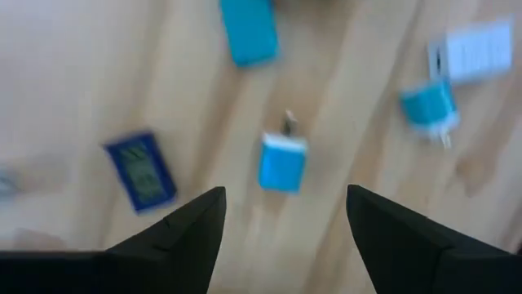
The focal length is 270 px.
Does reaching the white plug seen at (470,56) mean moving the hand left or right?
Answer: Right
Does the end effector need a leftward or rightward shift to align with the small clock seen at (143,174)?
Answer: Left
To aim straight at the white plug seen at (470,56), how far up or down in the tool frame should the gripper travel? Roughly is fine.
Answer: 5 cm up
How far ahead of the fingertips, in the direction they point, is the white plug seen at (470,56)? Roughly is fine.
Answer: 10 cm
How far into the scene is the small clock seen at (143,174), counting from the camera? Roughly is fine.
Answer: 21 cm
What is the depth value of the blue block seen at (283,152)? Roughly is fine.
Answer: 19 cm
